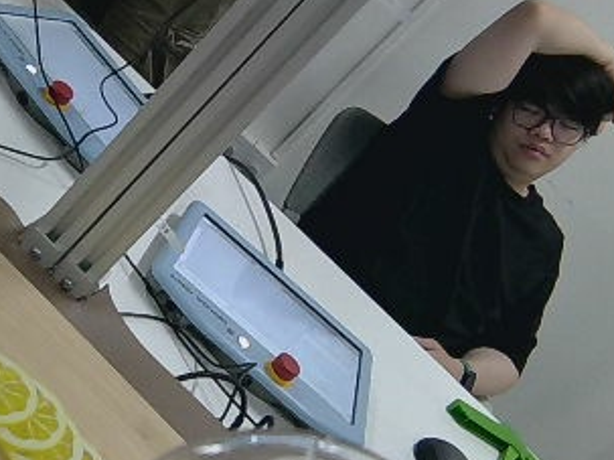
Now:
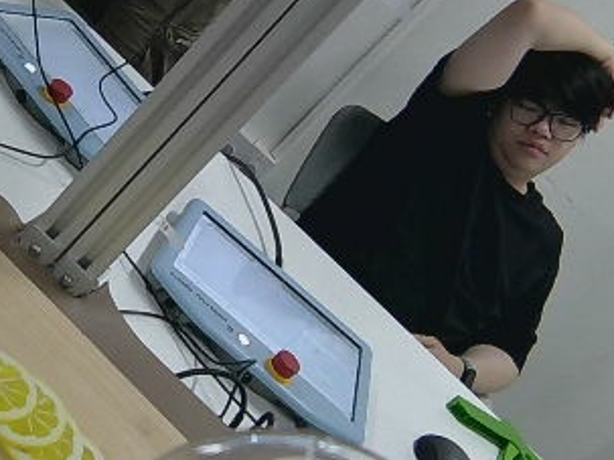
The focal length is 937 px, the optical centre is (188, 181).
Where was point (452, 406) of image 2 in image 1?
[452, 409]
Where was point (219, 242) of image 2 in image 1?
[220, 244]
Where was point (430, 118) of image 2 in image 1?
[431, 121]
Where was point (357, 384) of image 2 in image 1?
[357, 386]
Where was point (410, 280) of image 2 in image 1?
[410, 283]
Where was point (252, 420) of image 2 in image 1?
[252, 423]
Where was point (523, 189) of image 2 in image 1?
[524, 192]
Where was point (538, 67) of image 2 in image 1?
[540, 71]
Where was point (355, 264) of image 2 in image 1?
[356, 266]
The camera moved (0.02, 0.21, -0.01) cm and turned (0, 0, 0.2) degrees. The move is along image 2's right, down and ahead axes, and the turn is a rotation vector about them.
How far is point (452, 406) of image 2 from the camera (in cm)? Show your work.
Match in image 1: (452, 409)
Lens distortion: small
With the camera's turn undone = (452, 409) rotated by (0, 0, -0.2) degrees = (453, 408)
Shift in y = 408 - 406 = 2 px, too small to triangulate
Depth by eye ≈ 129.3 cm
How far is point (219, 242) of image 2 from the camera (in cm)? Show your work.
Match in image 1: (220, 244)
Lens distortion: small
With the camera's turn undone = (220, 244) rotated by (0, 0, -0.2) degrees = (220, 244)
Shift in y = 244 - 242 = 2 px, too small to triangulate
Depth by eye ≈ 111.4 cm
